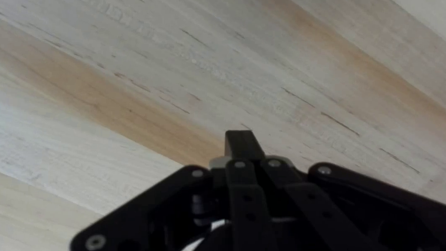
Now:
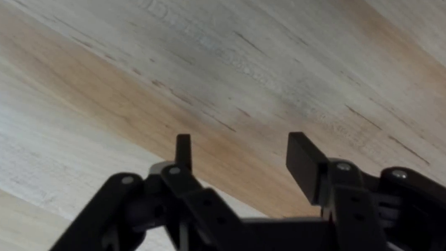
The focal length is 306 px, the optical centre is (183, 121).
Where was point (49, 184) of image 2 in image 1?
[35, 163]
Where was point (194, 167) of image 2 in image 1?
[157, 145]
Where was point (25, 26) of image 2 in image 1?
[5, 32]
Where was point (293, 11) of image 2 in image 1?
[228, 10]
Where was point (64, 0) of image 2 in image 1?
[35, 9]
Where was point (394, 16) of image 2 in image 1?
[315, 10]
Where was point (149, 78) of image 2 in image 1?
[112, 71]
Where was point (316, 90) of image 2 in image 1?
[255, 75]
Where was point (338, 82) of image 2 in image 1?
[273, 68]
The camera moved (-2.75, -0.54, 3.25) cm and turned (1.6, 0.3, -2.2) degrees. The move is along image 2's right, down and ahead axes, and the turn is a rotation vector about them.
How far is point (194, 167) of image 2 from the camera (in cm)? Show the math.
Same point in image 1: (157, 145)
Lens distortion: small
Without the rotation = (157, 145) rotated by (-1.6, -0.3, 2.2) degrees = (154, 153)
Disparity in x = 154 - 194 = -40 px
Pixels from centre = 154 - 183 = -29 px
Depth = (focal length × move right - pixels from centre × move ahead) / disparity = (306 × (-2.75) - (-29) × 3.25) / (-40) = (-841.5 - (-94.25)) / (-40) = -747.25 / (-40) = 18.7 cm
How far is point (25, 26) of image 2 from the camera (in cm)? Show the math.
Same point in image 1: (5, 32)
Lens distortion: small
Without the rotation = (5, 32) rotated by (-1.6, -0.3, 2.2) degrees = (8, 34)
Disparity in x = 8 - 25 = -17 px
Pixels from centre = 8 - 183 = -175 px
Depth = (focal length × move right - pixels from centre × move ahead) / disparity = (306 × (-2.75) - (-175) × 3.25) / (-17) = (-841.5 - (-568.75)) / (-17) = -272.75 / (-17) = 16.0 cm
